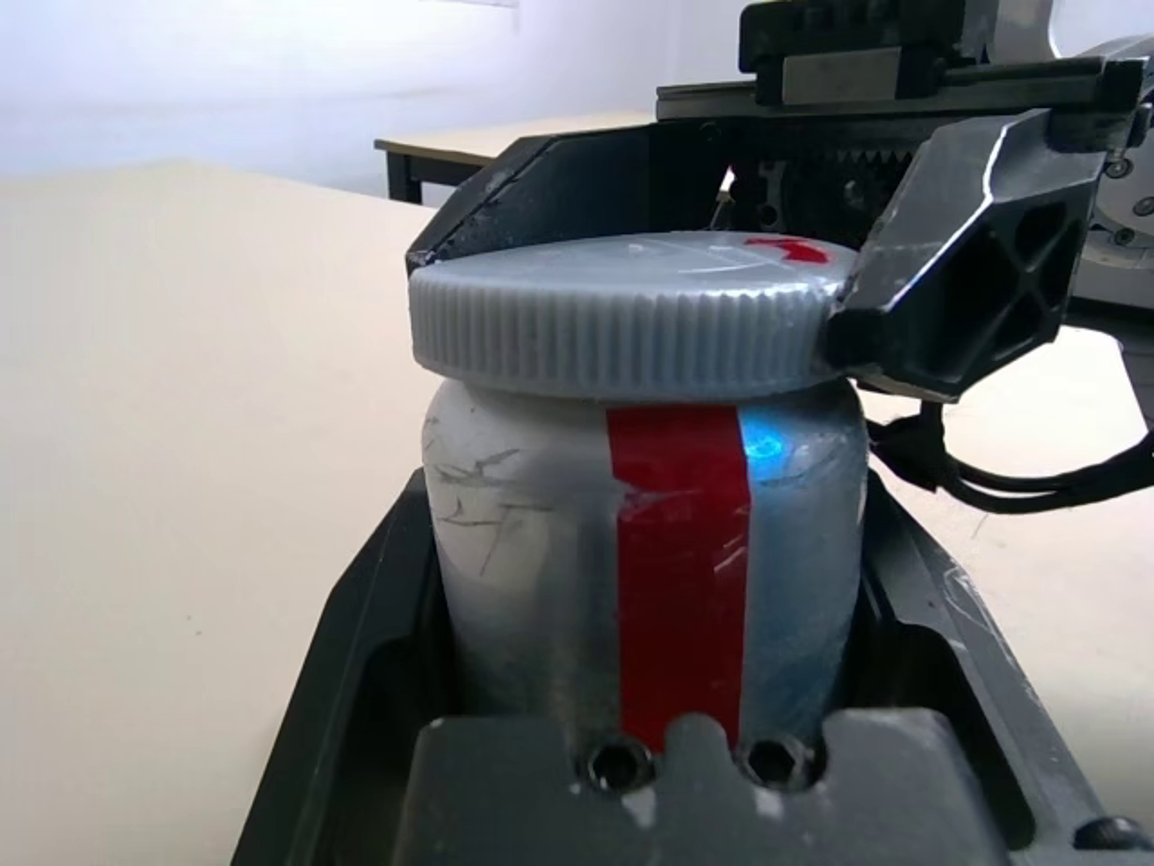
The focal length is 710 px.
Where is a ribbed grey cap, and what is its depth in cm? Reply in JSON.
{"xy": [678, 316], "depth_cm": 6.8}
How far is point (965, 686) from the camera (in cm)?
7.0
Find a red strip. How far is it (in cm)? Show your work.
Position in the image: (678, 455)
Edges: (619, 580), (745, 574)
Span in the image = sqrt((745 - 619)**2 + (580 - 574)**2) = 126 px
True span ~ 1.3 cm
Distance = focal length * true span / span in the image = 710 * 1.3 / 126 = 7.3 cm
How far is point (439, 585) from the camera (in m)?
0.087
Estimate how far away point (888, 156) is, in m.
0.130
